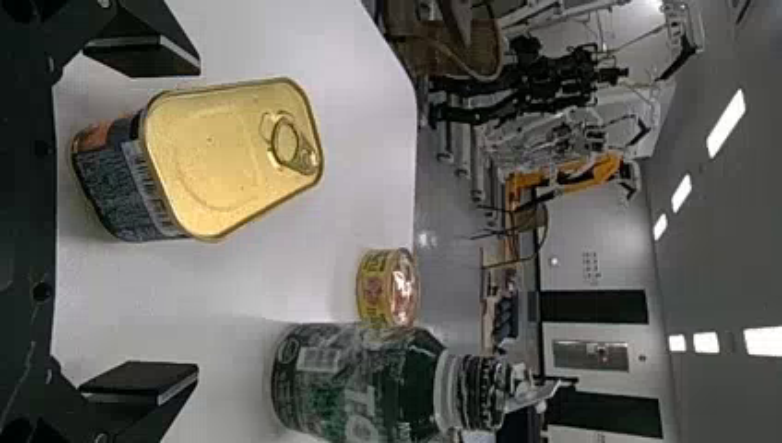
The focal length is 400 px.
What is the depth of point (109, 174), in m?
0.14
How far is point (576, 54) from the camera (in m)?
2.47
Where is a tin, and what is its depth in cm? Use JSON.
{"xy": [194, 163], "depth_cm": 14.6}
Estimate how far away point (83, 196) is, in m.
0.15
